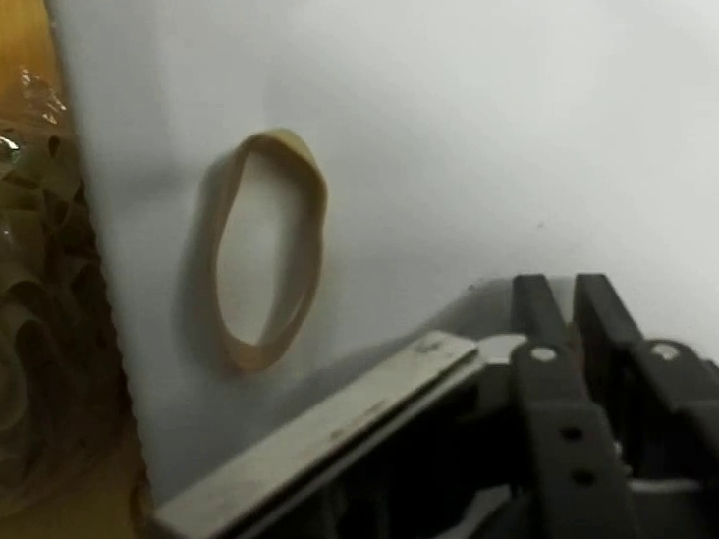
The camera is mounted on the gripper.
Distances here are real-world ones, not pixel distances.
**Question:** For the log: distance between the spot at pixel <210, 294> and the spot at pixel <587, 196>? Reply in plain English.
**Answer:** Measured in 3D, the distance from the spot at pixel <210, 294> to the spot at pixel <587, 196> is 3.6 in.

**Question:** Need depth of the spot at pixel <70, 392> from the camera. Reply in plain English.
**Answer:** The camera is separated from the spot at pixel <70, 392> by 10.5 in.

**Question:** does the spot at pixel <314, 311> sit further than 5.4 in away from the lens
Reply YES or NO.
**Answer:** YES

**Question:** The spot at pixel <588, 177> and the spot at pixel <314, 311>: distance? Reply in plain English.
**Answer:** The real-world distance between the spot at pixel <588, 177> and the spot at pixel <314, 311> is approximately 2.9 in.

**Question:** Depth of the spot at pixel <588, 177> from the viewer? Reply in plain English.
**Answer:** The depth of the spot at pixel <588, 177> is 6.5 in.

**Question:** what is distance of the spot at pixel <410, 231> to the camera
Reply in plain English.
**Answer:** The distance from the camera to the spot at pixel <410, 231> comes out to 6.7 in.

